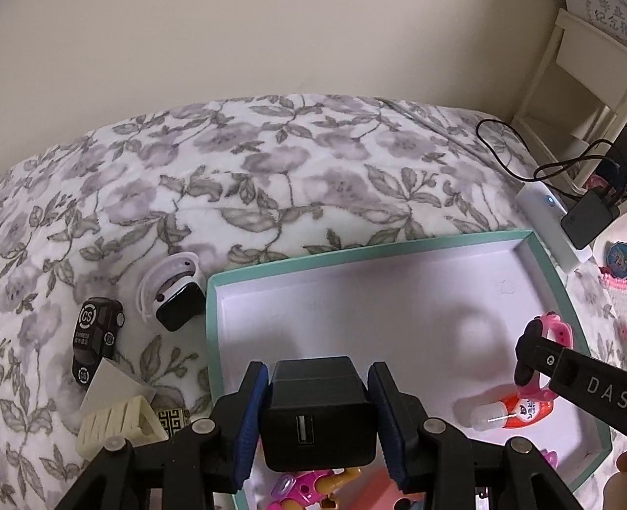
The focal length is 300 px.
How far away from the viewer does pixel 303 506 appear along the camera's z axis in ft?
0.386

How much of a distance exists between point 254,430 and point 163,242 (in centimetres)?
20.3

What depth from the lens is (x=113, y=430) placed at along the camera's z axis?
11.2 cm

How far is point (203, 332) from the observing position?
197mm

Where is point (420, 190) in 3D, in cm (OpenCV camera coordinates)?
(10.8, -6.8, 28.9)

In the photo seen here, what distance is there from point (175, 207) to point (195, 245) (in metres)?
0.052

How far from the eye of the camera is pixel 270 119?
34.7 cm

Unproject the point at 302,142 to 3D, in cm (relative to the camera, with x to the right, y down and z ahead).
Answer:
(-1.2, -12.6, 31.9)

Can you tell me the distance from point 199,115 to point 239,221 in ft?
0.698

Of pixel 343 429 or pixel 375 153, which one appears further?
pixel 375 153

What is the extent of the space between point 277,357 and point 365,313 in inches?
2.71

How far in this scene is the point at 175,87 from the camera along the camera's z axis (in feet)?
1.186

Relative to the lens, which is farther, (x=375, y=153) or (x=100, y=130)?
(x=100, y=130)

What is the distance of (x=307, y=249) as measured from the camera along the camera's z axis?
0.787 ft

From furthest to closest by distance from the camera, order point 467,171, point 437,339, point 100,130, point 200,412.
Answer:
point 100,130 > point 467,171 > point 437,339 > point 200,412

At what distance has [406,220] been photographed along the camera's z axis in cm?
25.4

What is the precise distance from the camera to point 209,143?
316 millimetres

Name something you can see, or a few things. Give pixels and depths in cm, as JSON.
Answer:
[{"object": "black USB charger block", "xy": [319, 407], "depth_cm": 8.7}, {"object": "black toy car", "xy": [97, 334], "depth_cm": 16.7}, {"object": "white smartwatch", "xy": [175, 295], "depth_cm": 17.9}, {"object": "teal-rimmed box", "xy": [366, 254], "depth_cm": 21.2}]
